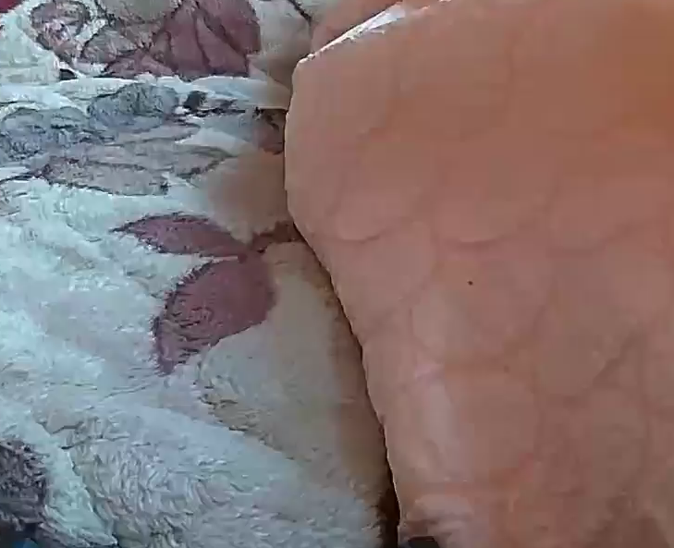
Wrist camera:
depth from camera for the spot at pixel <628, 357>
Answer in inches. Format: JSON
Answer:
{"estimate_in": 4.1}
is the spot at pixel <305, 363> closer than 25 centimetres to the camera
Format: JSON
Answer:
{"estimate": true}
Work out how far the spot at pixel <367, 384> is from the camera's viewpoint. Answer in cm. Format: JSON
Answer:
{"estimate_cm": 14.9}
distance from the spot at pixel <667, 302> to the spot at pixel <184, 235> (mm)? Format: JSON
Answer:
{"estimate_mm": 152}
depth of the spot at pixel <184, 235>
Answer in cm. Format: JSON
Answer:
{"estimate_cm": 19.4}
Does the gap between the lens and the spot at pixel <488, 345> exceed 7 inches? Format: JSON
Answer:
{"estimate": false}
